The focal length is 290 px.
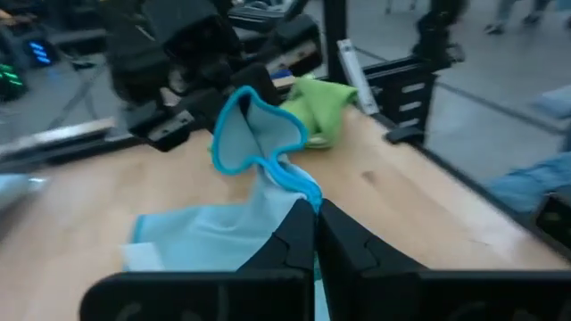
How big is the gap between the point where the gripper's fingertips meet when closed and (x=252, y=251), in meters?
0.205

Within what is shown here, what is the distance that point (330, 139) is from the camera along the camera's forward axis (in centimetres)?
41.9

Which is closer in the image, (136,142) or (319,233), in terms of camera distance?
(319,233)

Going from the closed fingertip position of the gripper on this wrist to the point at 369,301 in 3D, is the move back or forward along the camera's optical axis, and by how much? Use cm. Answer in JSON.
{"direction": "back", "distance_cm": 5.6}

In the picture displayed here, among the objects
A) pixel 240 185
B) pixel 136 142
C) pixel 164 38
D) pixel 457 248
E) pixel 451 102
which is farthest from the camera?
pixel 451 102

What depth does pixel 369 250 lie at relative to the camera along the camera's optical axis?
6.6cm

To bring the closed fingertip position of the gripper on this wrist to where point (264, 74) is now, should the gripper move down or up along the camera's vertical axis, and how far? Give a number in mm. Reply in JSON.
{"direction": "up", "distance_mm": 94}

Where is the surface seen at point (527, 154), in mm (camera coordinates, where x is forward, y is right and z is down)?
(1550, 1303, -45)

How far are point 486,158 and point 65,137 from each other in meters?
1.829

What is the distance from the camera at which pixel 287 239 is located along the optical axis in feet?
0.236

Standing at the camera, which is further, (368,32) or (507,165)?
(368,32)

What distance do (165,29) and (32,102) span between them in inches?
180.85

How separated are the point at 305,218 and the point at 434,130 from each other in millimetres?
2036

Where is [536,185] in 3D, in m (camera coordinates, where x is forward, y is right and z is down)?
(0.531, 0.463, 0.041)

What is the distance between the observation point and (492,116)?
1.914 m

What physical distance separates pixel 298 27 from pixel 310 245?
224 millimetres

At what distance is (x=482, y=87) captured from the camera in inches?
88.80

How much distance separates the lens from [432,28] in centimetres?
62.8

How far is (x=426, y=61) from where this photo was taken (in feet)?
2.114

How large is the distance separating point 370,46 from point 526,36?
1.803 metres

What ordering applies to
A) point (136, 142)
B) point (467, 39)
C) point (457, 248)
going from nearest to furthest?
point (457, 248)
point (136, 142)
point (467, 39)

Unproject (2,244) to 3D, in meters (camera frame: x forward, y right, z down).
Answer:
(0.359, -0.358, 0.103)

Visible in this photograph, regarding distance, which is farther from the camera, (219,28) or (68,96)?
(68,96)

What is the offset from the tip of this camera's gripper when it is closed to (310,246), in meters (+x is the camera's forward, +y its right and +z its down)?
(-0.041, -0.005, 0.001)

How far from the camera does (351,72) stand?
521mm

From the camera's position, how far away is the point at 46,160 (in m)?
0.504

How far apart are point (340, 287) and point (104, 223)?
389 mm
